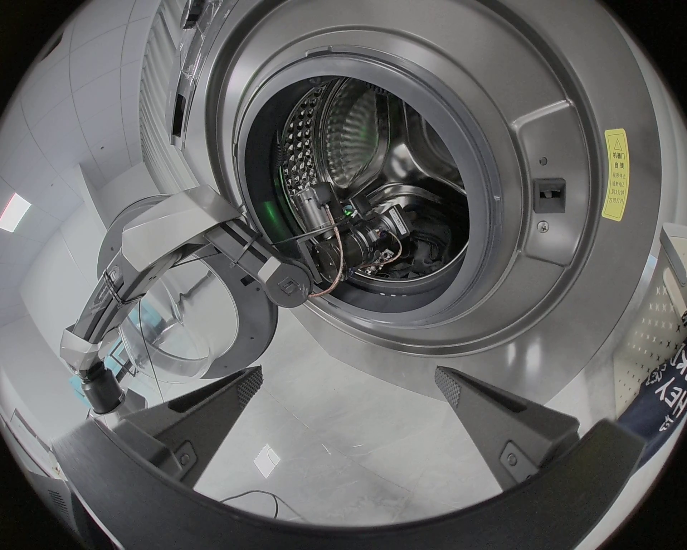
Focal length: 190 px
which is nearer, the point at (x=352, y=411) or the point at (x=235, y=331) Answer: point at (x=235, y=331)
I'd like the distance from the camera to the point at (x=349, y=332). Report lengths in m. Number only. Answer: 0.352
Find the depth of the point at (x=300, y=332). Report lengths in m. Number only. Answer: 0.805
Any idea how far the point at (x=235, y=331) is from the point at (x=426, y=381)? Report lengths in m. Number only. Answer: 0.414
